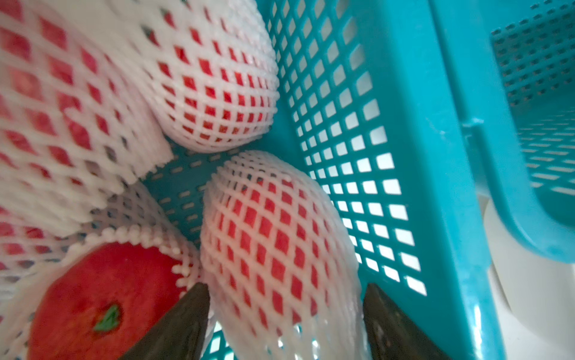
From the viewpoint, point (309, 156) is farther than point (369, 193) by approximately 5 centimeters.
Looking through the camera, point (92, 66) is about 7 centimeters away.
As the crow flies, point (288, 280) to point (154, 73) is 9 centimeters.
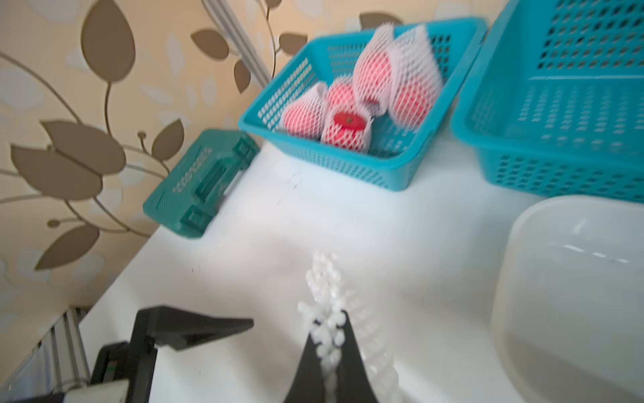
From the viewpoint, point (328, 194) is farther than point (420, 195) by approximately 7 centimeters.
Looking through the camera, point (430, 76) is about 32 centimeters away.
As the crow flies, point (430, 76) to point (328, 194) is 22 centimeters.
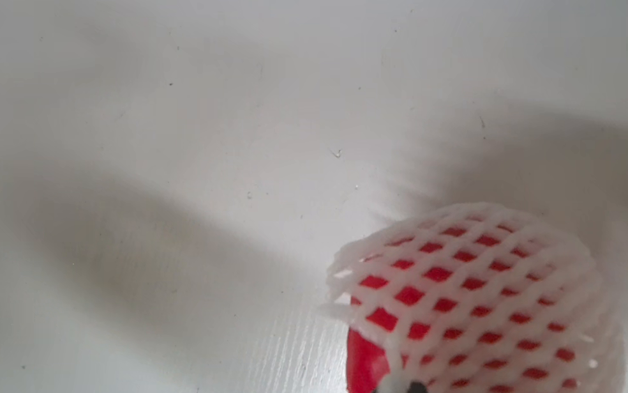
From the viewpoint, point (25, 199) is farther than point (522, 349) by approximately 19 centimeters.
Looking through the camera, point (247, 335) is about 22 centimeters away.
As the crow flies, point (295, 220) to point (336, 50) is 8 centimeters.
